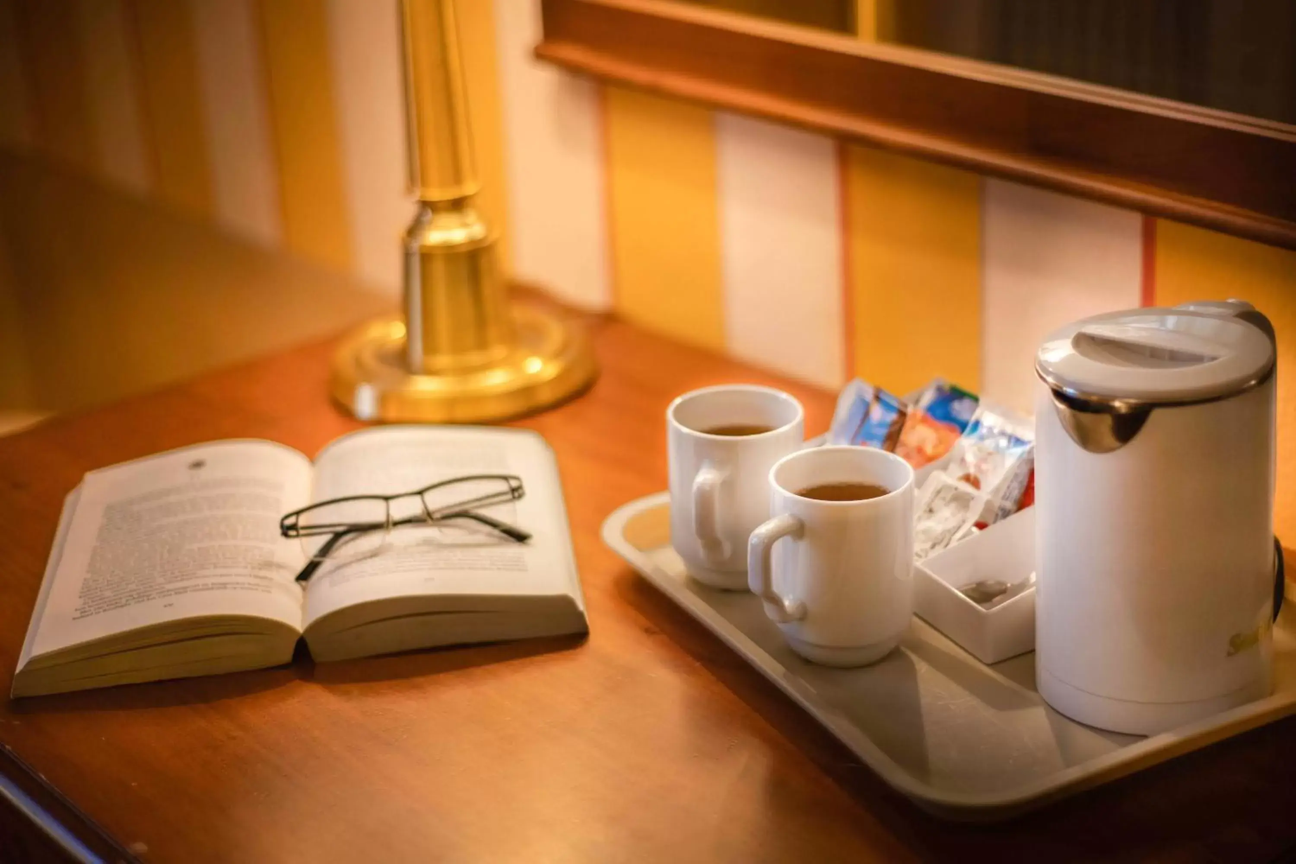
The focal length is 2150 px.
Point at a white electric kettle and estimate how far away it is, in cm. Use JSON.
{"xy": [1156, 514], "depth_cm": 93.7}
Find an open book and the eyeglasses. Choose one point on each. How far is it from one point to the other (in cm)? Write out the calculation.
Open book: pixel (239, 574), depth ~ 112.8 cm
Eyeglasses: pixel (377, 516), depth ~ 118.2 cm
Offset in the image plane ~ 7.2 cm
Depth offset = 118.2 - 112.8 = 5.4 cm
Total distance = sqrt(offset in the image plane**2 + depth offset**2) = sqrt(7.2**2 + 5.4**2) = 9.0 cm
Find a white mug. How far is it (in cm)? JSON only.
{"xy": [836, 554], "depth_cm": 101.8}
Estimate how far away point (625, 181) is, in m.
1.502
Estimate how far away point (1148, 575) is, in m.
0.947
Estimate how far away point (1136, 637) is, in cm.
96.0
